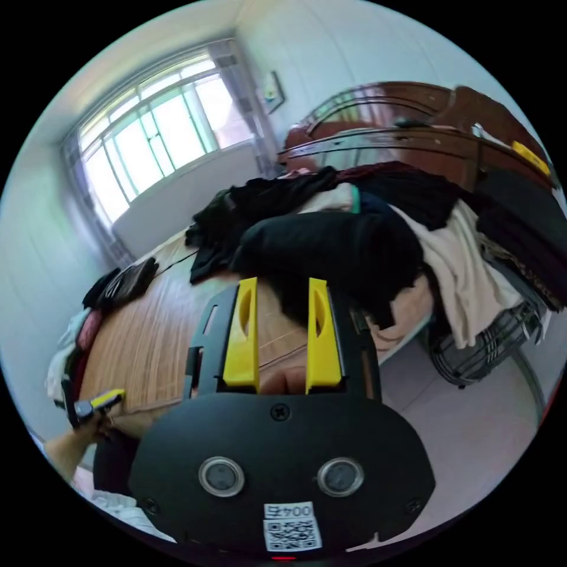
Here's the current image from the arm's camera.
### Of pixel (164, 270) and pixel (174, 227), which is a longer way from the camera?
pixel (174, 227)

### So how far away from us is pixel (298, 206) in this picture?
around 608 mm

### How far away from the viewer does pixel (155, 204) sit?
around 1755 mm

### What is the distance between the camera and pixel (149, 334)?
around 472 mm

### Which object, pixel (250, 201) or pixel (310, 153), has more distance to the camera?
pixel (310, 153)

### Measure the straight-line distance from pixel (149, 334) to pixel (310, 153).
around 1758 mm

